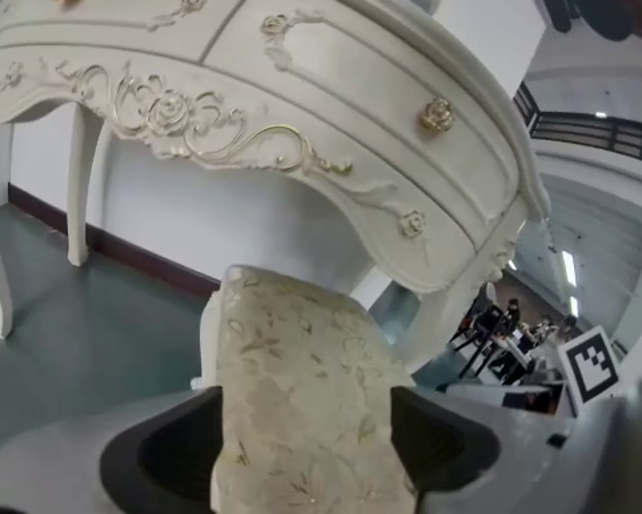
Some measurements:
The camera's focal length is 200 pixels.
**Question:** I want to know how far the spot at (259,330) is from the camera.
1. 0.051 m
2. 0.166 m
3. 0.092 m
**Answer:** 2

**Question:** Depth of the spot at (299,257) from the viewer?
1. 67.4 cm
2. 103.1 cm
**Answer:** 1

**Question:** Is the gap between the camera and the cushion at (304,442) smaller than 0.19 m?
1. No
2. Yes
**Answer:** 2

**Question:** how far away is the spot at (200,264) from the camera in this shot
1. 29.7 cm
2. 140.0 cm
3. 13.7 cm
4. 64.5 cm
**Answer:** 4

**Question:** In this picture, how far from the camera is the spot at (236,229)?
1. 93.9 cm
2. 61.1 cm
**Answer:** 2

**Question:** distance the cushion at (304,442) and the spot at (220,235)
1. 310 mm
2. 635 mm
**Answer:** 2

